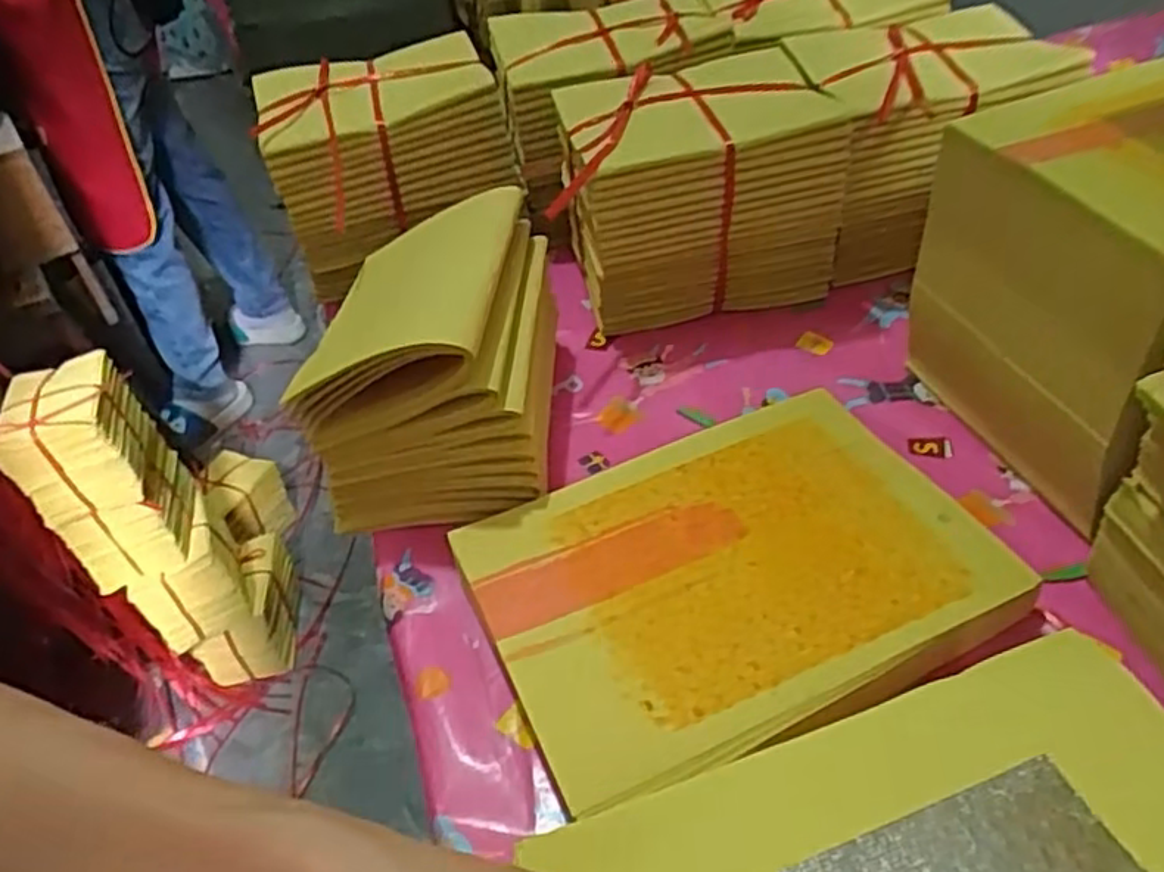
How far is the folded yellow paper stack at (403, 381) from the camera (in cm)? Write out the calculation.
Edge pixels: (463, 200), (461, 524)
Physical size: about 18.9 cm
Size in the image = sqrt((463 - 461)^2 + (524 - 200)^2) = 324 px
Focal length: about 860 px
Depth = focal length * physical size / size in the image = 860 * 18.9 / 324 = 50.2 cm
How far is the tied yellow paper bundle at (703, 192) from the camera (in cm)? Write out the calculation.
Edge pixels: (563, 178), (852, 128)
Physical size: about 20.1 cm
Size in the image = sqrt((852 - 563)^2 + (178 - 128)^2) = 293 px
Depth = focal length * physical size / size in the image = 860 * 20.1 / 293 = 59.0 cm
